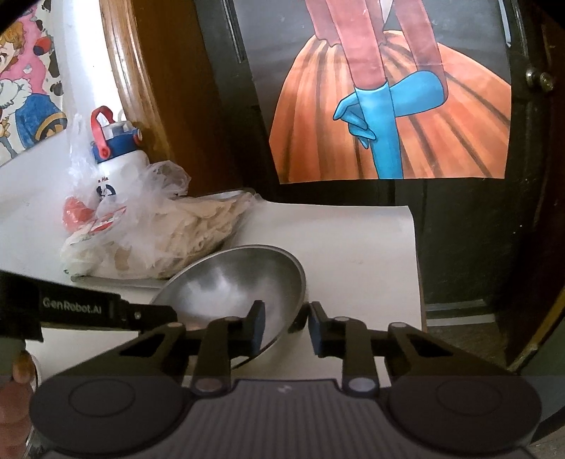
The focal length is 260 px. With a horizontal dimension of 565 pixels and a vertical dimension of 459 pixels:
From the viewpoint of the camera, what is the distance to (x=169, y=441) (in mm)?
35

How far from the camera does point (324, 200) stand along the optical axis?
2.182 ft

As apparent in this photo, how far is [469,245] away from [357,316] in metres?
0.648

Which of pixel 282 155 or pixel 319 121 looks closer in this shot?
pixel 319 121

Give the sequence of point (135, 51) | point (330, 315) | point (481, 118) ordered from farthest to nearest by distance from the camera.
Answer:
point (481, 118)
point (135, 51)
point (330, 315)

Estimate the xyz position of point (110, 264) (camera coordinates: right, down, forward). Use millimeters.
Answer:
(-232, 25, 291)

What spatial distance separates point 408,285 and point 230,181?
513 mm

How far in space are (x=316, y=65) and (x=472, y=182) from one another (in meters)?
0.465

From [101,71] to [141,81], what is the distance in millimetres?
119

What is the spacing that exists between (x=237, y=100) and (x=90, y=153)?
36.0cm

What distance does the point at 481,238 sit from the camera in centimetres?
60.3

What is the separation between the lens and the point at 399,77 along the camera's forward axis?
16.79 inches

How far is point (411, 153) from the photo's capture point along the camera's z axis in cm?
52.3

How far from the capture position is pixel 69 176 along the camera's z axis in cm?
32.6

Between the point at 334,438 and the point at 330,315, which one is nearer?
the point at 334,438

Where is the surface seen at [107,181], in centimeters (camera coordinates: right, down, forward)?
(-27.7, -10.0, 33.0)

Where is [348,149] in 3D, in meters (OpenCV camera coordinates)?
(0.145, -0.220, 0.560)

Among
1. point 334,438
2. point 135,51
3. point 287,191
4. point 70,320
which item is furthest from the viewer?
point 287,191

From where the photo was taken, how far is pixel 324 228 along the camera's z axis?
1.003 ft

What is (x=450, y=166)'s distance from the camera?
1.682ft

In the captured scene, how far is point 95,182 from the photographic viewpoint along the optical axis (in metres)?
0.318

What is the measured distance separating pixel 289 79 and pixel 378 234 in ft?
1.370

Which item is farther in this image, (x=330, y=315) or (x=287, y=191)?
(x=287, y=191)
